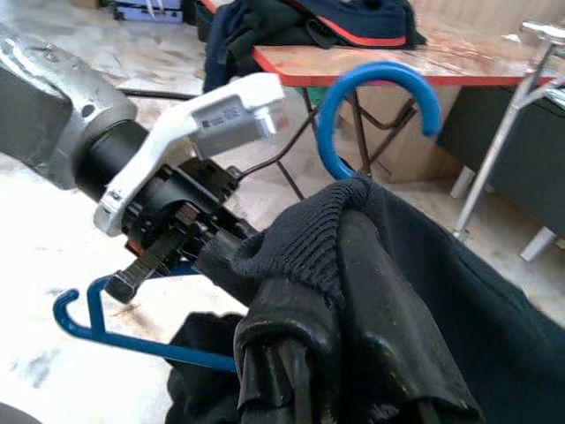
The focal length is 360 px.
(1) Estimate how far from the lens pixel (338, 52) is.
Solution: 70.6 centimeters.
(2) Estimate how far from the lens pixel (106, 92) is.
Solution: 18.4 centimeters.
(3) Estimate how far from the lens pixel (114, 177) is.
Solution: 17.7 centimeters.
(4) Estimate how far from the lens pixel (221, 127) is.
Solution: 15.9 centimeters.
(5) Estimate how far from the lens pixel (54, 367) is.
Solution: 81.3 centimeters.
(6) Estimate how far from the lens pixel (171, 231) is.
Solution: 17.6 centimeters.
